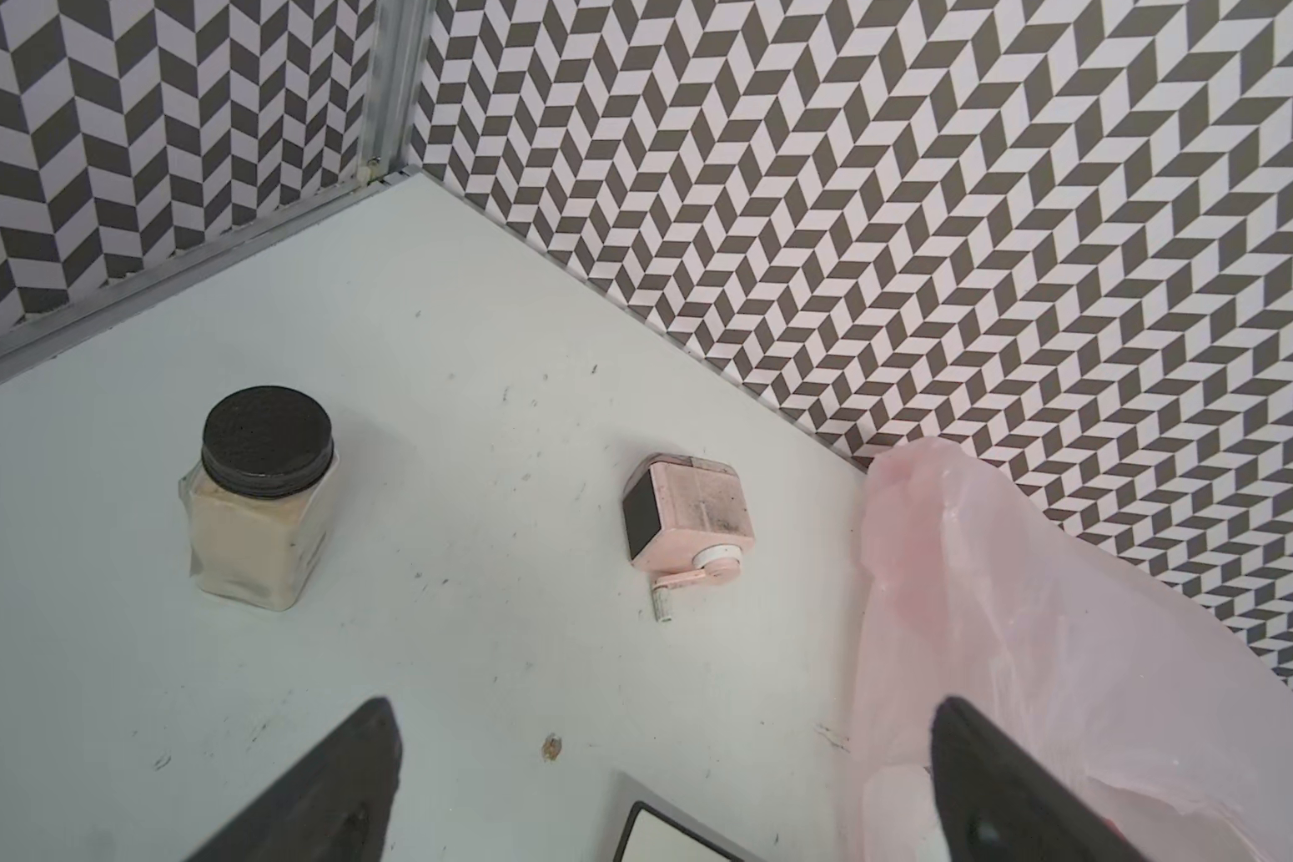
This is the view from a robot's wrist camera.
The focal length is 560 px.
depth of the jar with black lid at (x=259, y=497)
227 millimeters.
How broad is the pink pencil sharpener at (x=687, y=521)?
85 millimeters.
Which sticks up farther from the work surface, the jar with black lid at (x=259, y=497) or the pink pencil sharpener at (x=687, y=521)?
The jar with black lid.
